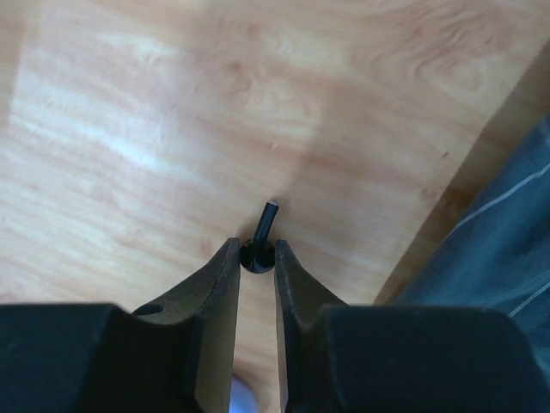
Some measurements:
I'd like the distance from the camera to the surface at (534,177). Use centimetres. Reply in plain English. 10.9 cm from the camera.
How much distance lies between the surface at (479,61) and the surface at (455,246), point to point? Use centimetres. Reply in plain English. Somewhere around 6.8 cm.
Estimate how far from the lens the surface at (188,209) is. Use centimetres. Reply in plain English. 14.9 cm, roughly.
What's the camera depth reading for the surface at (455,246)? Use centimetres. Reply in plain English. Looks like 12.6 cm.
depth of the surface at (511,227)
Use centimetres. Reply in plain English. I'd say 11.5 cm.
